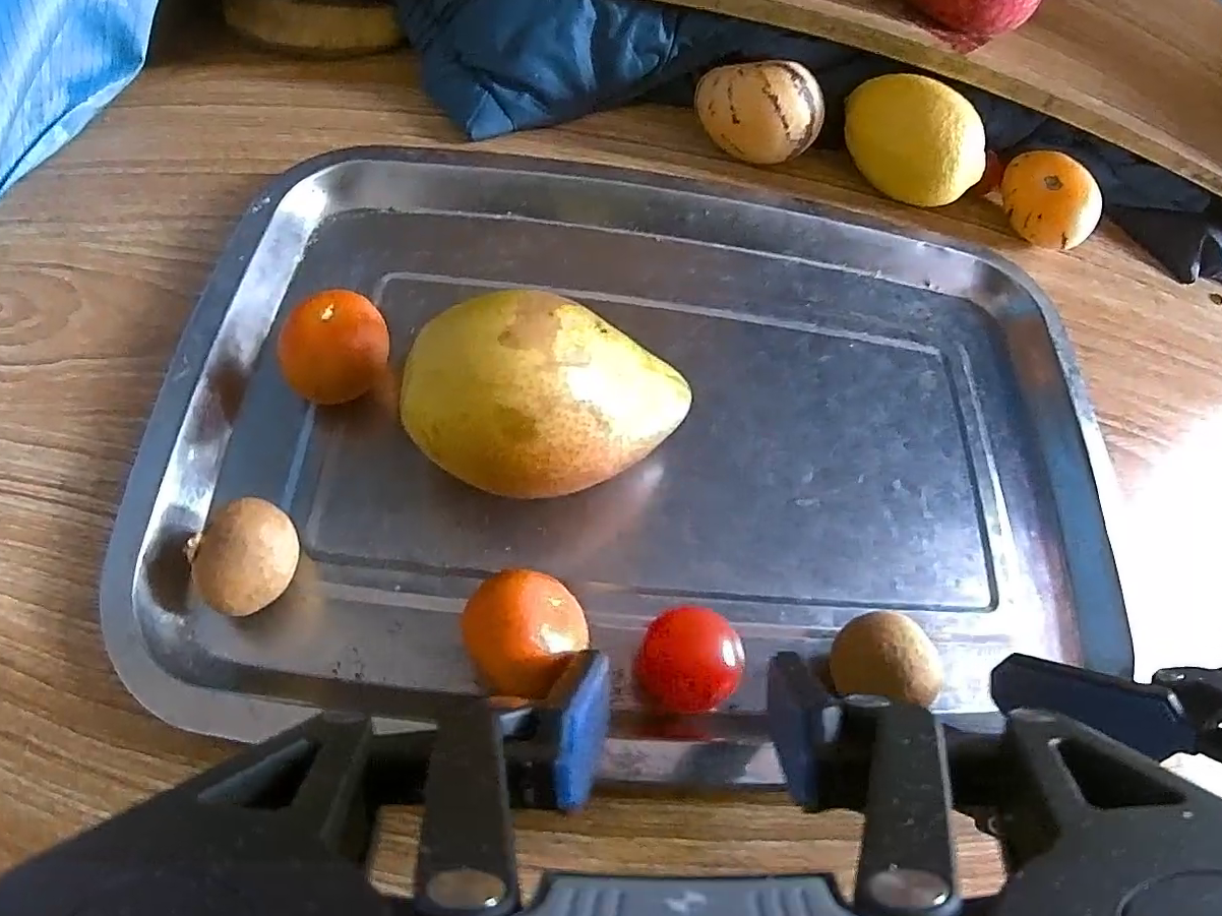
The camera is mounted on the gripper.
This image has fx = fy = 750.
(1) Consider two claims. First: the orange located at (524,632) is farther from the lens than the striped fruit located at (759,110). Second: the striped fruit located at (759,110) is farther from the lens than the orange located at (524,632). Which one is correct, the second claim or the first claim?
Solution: the second claim
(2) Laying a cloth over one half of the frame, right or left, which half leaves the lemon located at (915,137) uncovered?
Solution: left
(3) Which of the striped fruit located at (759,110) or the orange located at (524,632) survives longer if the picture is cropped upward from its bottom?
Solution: the striped fruit
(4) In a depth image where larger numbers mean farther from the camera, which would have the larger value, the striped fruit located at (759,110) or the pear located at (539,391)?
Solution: the striped fruit
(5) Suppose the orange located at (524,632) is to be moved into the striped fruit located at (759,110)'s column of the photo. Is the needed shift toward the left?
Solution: no
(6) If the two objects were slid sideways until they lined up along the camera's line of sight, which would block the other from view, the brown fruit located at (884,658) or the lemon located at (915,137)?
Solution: the brown fruit
